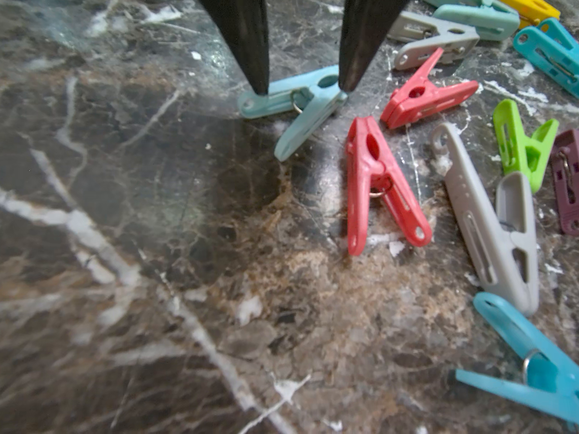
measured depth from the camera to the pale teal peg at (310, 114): 102 millimeters
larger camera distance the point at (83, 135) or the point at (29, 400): The point at (83, 135)
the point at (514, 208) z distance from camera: 98 millimeters
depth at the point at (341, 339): 84 millimeters
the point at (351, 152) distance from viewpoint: 102 millimeters
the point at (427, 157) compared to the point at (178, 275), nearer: The point at (178, 275)
